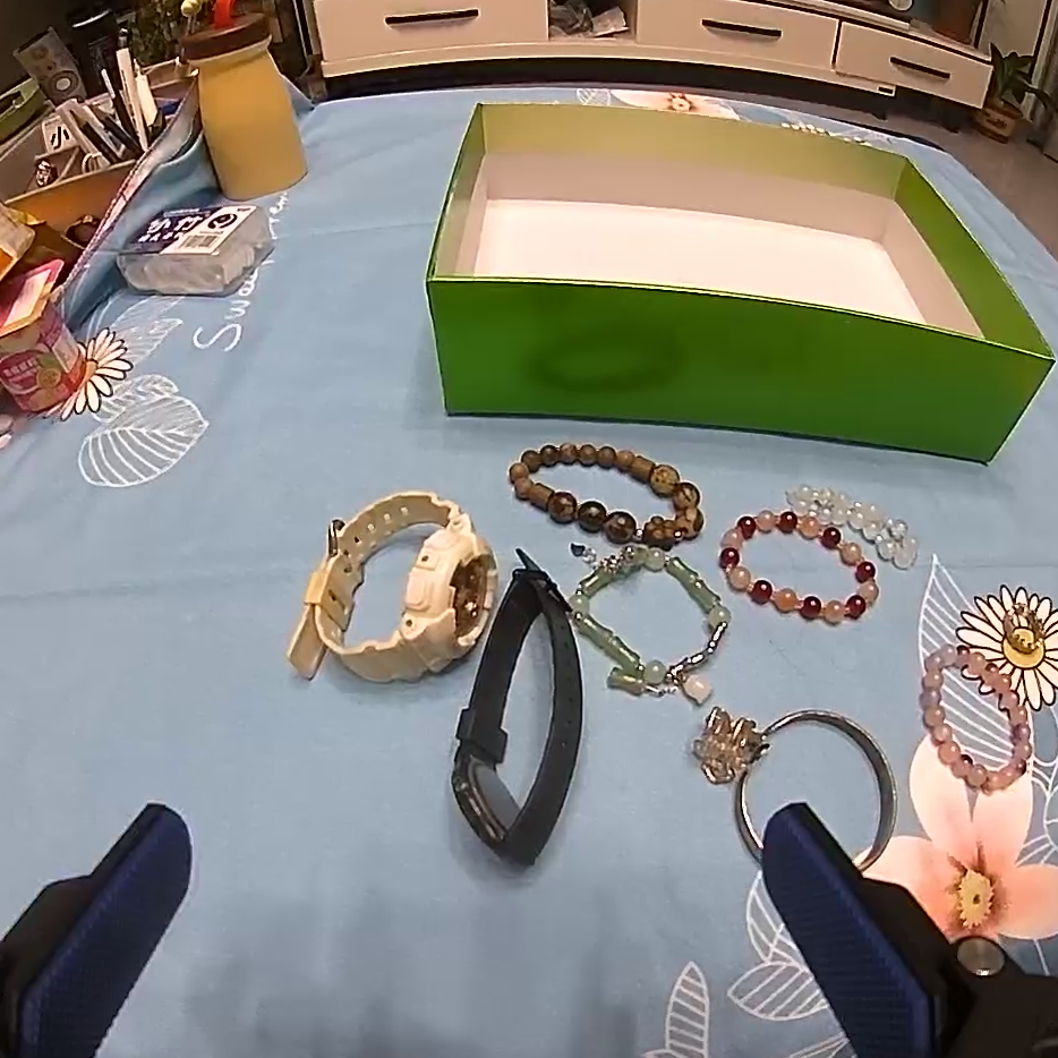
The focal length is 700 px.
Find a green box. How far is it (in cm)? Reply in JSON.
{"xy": [709, 266], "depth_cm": 34.7}
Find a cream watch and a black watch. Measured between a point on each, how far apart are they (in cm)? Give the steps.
Cream watch: at (451, 583), depth ≈ 21.7 cm
Black watch: at (514, 829), depth ≈ 18.5 cm
Offset in the image plane ≈ 7.1 cm
Depth offset = 21.7 - 18.5 = 3.2 cm
Total distance = √(offset in the image plane² + depth offset²) = √(7.1² + 3.2²) = 7.8 cm
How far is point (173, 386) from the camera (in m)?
0.328
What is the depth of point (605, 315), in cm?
24.2
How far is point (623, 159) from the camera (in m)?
0.353
